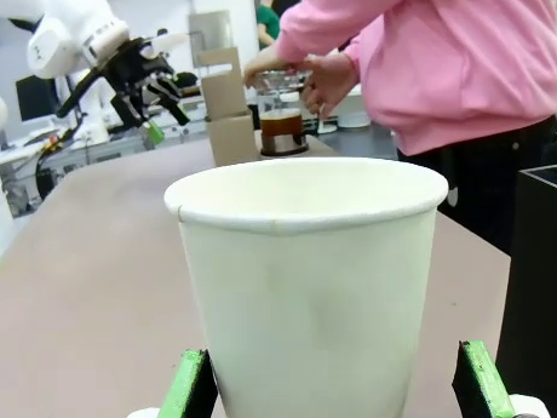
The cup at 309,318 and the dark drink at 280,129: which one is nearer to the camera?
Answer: The cup
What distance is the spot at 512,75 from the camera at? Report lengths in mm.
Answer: 514 mm
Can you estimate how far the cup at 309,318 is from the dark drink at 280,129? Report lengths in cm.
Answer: 78.9 cm
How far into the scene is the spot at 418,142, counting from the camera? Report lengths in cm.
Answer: 63.3 cm
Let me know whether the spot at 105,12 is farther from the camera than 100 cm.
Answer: No
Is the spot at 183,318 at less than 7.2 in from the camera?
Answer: No
